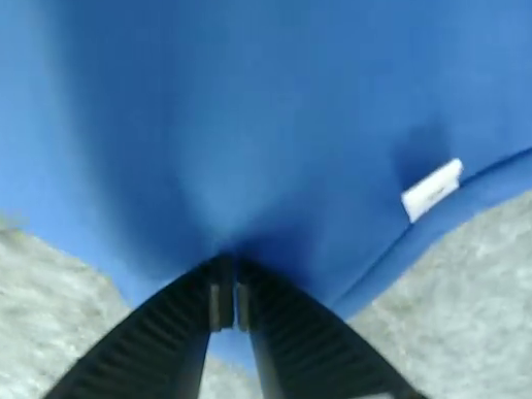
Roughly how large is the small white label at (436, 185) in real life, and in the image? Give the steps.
Physical span ≈ 1.9 cm
Endpoints: (405, 210), (462, 165)
Span in pixels = √((462 − 405)² + (210 − 165)²) = 73 px
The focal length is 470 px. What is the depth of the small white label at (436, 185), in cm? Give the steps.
Depth = focal length × physical span / span in pixels = 470 × 1.9 / 73 = 12.2 cm
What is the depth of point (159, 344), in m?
0.095
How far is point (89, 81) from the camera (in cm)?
10.5
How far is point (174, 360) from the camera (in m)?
0.092
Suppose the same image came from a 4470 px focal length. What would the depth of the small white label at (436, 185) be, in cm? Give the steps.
Depth = focal length × physical span / span in pixels = 4470 × 1.9 / 73 = 116.3 cm
